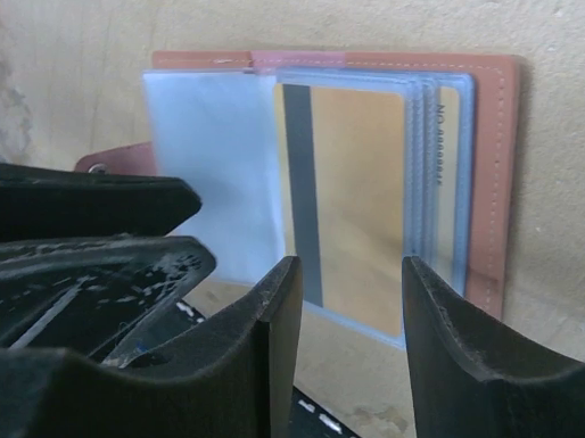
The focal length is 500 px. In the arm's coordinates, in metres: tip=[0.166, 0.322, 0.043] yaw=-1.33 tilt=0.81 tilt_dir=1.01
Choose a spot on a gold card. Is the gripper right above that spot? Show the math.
Gold card: pixel (354, 190)
Going straight down, the gripper lands at: (401, 236)
Gap right in the picture ≈ -0.018 m
Gap up in the picture ≈ 0.014 m
Picture right, in the arm's axes = (cos(yaw), sin(yaw)) = (cos(-1.33), sin(-1.33)) = (0.238, -0.971)
Picture up, in the arm's axes = (-sin(yaw), cos(yaw)) = (0.971, 0.238)
Move = gap right · picture right + gap up · picture up = -0.018 · (0.238, -0.971) + 0.014 · (0.971, 0.238) = (0.009, 0.021) m
Target = tip + move = (0.166, 0.322) + (0.009, 0.021) = (0.175, 0.343) m
Distance to move = √(0.009² + 0.021²) = 0.023 m
Lined up (within 0.02 m)? 0.023 ≥ 0.02, so no
